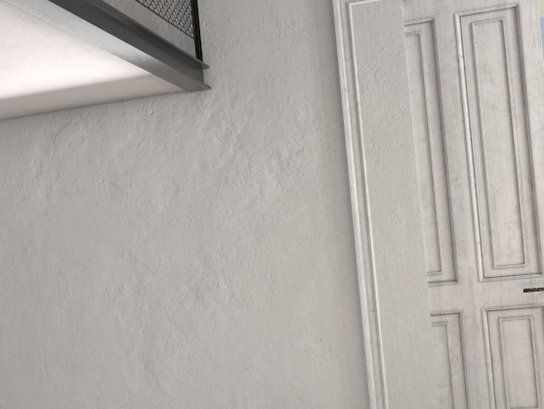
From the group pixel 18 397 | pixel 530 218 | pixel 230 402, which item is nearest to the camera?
pixel 530 218

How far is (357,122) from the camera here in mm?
5404

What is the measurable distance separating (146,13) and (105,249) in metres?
1.58

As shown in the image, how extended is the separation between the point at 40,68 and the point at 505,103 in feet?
8.84

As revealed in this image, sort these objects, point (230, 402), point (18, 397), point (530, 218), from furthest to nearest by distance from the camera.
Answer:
point (18, 397) > point (230, 402) > point (530, 218)

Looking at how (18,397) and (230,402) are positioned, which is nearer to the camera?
(230,402)

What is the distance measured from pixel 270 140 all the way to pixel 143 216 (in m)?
1.00

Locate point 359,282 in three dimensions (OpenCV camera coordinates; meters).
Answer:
(0.54, 0.48, 5.31)

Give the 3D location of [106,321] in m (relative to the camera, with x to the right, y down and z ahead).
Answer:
(-1.12, 0.79, 5.81)

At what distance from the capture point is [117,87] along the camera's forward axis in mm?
5468

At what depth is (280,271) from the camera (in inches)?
217

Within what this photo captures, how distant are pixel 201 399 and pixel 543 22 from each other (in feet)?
134

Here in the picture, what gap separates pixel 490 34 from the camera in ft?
17.3

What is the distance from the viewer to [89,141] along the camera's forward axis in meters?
5.92

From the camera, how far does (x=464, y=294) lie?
17.0 ft

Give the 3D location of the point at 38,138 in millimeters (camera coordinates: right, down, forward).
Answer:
(-1605, -449, 6024)

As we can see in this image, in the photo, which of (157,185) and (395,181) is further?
(157,185)

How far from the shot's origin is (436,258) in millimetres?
5274

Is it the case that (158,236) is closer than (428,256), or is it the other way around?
(428,256)

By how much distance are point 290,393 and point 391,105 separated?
1.91 meters

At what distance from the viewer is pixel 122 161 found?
19.2 feet

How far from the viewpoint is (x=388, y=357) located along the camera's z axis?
5.28 m

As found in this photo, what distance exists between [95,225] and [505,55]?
2849 mm
